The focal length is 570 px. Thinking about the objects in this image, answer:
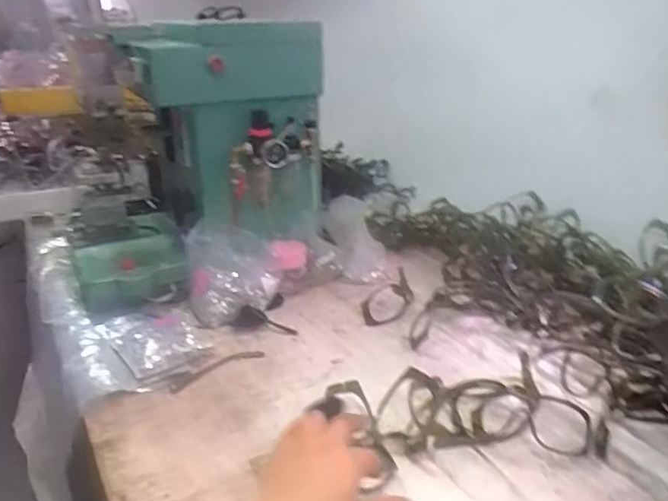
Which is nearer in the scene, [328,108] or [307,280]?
[307,280]

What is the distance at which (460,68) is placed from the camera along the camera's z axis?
1445 mm

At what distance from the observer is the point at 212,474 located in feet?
1.905

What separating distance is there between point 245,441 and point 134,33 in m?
0.587

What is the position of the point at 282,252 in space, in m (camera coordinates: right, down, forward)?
(-0.083, 0.004, 0.907)

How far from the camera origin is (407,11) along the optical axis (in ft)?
4.038

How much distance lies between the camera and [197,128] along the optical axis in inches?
36.23

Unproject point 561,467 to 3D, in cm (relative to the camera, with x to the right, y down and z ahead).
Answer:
(23.2, 22.1, 57.6)

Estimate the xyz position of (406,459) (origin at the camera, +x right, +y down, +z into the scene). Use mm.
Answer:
(75, 217, 589)

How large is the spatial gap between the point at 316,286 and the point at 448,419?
1.213ft

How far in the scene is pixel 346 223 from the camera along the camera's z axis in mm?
1038

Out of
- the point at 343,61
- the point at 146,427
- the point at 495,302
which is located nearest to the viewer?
the point at 146,427

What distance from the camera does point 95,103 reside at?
89.0 centimetres

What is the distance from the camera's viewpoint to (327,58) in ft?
3.999

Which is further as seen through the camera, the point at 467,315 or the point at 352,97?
the point at 352,97

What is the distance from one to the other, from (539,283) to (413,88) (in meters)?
0.745

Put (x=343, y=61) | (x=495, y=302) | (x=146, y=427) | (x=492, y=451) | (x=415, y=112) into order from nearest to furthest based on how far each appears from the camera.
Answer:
(x=492, y=451) → (x=146, y=427) → (x=495, y=302) → (x=343, y=61) → (x=415, y=112)

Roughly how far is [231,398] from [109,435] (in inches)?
5.47

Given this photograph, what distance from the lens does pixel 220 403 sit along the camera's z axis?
67.7 centimetres

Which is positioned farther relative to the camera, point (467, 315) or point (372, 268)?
point (372, 268)

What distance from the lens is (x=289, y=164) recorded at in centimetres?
88.4

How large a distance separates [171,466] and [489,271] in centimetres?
57.7

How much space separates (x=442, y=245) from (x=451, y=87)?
592 millimetres
